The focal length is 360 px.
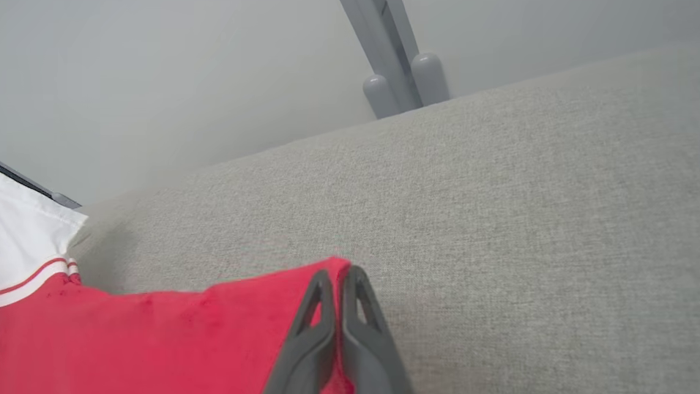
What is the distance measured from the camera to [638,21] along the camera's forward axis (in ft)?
1.449

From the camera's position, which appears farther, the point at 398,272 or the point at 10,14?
the point at 10,14

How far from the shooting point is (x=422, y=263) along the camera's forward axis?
18.0 centimetres

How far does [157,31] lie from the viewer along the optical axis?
1.854ft

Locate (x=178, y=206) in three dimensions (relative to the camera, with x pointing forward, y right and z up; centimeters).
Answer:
(33.9, -16.4, -0.9)

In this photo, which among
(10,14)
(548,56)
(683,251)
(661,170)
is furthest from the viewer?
(10,14)

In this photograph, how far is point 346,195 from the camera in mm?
237

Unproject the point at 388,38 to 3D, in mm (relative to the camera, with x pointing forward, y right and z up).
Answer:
(520, 51, 213)

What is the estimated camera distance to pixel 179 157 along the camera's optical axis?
0.781 metres

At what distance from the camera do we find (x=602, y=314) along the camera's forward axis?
0.134 meters

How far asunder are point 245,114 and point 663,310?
63.7 centimetres

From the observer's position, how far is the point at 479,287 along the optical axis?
16.0 centimetres

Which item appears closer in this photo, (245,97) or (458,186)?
(458,186)

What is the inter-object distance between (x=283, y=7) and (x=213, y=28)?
11.7 cm

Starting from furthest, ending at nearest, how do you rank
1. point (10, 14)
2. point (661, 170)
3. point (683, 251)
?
point (10, 14) → point (661, 170) → point (683, 251)

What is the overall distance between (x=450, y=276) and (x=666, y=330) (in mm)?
80

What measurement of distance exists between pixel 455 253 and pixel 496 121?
9.5cm

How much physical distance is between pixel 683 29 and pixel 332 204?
482 mm

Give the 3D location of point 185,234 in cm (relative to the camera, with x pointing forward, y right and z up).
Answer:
(30.0, -14.0, -3.2)

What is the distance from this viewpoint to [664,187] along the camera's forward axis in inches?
6.11

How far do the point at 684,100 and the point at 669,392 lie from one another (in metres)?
0.139

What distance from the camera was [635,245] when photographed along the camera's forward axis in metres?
0.145

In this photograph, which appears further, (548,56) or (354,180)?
(548,56)
